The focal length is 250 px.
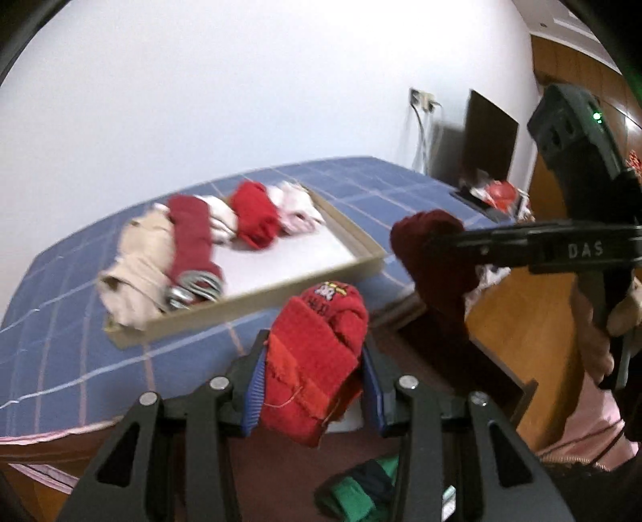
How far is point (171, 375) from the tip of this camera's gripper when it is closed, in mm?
142

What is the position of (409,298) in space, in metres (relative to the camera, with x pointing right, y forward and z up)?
(0.104, 0.264, -0.027)

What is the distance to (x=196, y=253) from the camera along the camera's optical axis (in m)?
0.233

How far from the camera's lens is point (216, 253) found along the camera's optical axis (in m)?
0.313

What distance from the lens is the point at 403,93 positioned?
812 millimetres

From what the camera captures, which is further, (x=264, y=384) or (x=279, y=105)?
(x=279, y=105)

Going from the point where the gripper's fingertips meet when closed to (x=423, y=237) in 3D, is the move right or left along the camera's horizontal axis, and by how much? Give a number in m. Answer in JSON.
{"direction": "right", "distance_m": 0.076}

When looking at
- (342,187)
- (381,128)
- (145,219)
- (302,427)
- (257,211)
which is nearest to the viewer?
(302,427)

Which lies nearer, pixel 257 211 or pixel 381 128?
pixel 257 211

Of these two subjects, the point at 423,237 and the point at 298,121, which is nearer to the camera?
the point at 423,237

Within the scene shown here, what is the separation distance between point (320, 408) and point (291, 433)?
0.017 m

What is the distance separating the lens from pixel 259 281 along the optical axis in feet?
0.889

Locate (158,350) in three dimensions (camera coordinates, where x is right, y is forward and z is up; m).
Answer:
(-0.149, 0.191, -0.072)

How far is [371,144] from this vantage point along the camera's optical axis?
2.930 ft

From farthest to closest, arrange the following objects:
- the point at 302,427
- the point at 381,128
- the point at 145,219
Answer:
1. the point at 381,128
2. the point at 145,219
3. the point at 302,427

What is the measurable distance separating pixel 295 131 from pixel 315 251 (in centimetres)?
59.1

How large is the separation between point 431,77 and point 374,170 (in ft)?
2.615

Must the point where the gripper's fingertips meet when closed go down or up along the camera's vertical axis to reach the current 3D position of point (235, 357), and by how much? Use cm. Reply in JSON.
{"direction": "down", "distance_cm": 3.5}

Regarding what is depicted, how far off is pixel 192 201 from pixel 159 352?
0.191 metres

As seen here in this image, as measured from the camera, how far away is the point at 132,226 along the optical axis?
0.233m

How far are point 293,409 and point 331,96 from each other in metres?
0.898

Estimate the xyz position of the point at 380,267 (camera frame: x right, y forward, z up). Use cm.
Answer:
(7.5, 28.8, 0.9)

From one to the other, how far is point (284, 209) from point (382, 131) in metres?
0.796

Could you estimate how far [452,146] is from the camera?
3.806 ft

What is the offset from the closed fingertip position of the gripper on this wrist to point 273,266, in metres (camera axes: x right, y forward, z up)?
(-0.052, 0.162, 0.044)

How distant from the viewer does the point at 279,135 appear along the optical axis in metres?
0.692

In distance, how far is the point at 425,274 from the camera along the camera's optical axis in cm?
17.2
